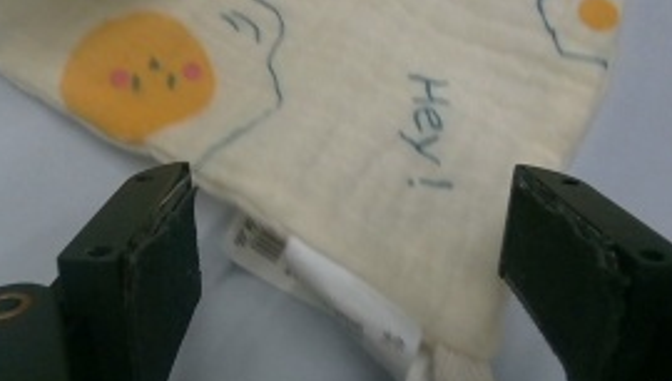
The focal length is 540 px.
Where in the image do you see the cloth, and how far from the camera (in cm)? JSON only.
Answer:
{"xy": [362, 78], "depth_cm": 12.6}

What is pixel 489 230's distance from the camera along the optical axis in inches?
4.40

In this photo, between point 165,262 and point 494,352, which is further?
point 494,352

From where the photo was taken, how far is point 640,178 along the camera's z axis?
0.136 metres

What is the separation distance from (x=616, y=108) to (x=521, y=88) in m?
0.031

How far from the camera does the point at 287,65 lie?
0.126 meters

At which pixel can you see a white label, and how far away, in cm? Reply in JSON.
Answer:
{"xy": [337, 292], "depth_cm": 9.8}

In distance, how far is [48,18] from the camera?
0.119m

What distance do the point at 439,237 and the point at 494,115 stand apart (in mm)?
34

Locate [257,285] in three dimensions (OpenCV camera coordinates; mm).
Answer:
(-17, 21, 116)

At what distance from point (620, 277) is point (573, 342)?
0.046 ft

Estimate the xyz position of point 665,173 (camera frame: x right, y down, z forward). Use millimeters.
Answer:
(82, -4, 137)

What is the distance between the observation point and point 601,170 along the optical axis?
135 mm

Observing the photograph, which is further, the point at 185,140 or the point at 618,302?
the point at 185,140

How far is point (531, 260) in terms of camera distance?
9.3cm

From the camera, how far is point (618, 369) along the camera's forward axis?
0.073 m

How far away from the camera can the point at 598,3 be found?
5.90 inches

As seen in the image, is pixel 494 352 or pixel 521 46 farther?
pixel 521 46
